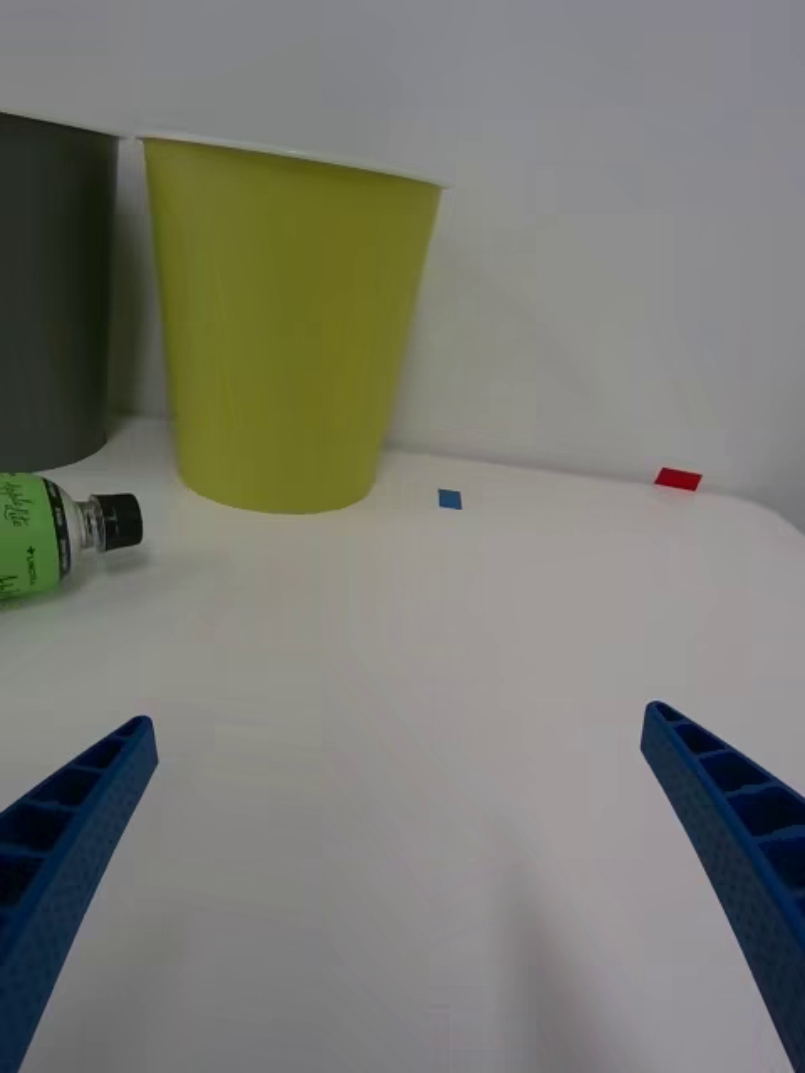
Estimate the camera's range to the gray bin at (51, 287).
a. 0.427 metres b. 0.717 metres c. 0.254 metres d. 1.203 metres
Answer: a
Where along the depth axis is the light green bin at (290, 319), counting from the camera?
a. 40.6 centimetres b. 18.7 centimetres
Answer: a
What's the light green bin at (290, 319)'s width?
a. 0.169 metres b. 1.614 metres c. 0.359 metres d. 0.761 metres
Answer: a
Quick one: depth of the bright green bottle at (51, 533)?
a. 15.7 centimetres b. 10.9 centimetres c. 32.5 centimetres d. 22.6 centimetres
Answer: c
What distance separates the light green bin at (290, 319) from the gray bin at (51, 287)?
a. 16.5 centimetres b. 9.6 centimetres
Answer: a
